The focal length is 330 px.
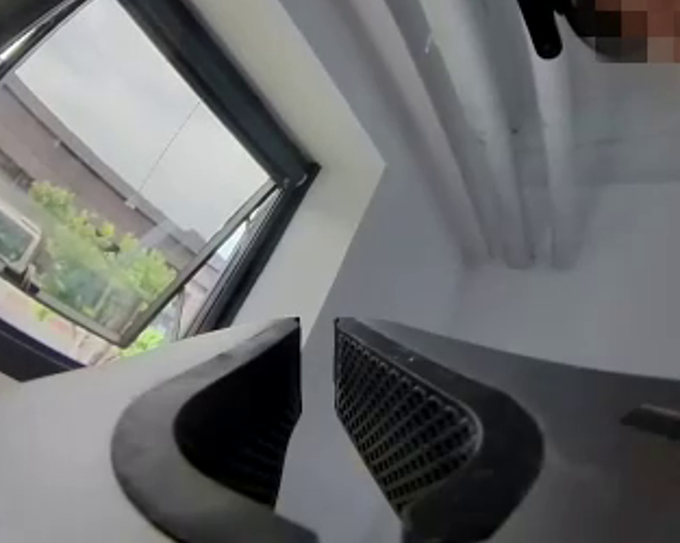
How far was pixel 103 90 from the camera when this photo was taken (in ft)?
2.05

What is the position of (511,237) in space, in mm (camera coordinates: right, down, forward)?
(771, -118, 1415)

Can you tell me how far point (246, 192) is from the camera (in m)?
1.05

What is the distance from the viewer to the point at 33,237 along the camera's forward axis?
69.2 cm

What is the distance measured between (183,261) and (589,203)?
1952 mm

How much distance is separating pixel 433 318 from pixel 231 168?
1024 mm

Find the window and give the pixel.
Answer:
(92, 153)

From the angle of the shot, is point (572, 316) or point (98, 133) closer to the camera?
point (98, 133)

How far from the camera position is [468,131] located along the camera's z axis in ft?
3.16

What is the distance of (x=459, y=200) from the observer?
1.31m

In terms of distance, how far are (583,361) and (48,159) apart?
6.638ft

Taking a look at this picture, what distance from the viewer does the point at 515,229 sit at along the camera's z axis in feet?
4.38

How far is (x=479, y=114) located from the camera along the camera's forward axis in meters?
0.85

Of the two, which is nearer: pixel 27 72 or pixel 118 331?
pixel 27 72

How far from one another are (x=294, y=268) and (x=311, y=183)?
31.8cm

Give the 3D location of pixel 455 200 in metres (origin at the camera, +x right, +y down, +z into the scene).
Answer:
(0.483, -0.275, 1.320)

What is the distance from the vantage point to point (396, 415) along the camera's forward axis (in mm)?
92

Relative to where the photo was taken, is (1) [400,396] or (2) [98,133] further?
(2) [98,133]
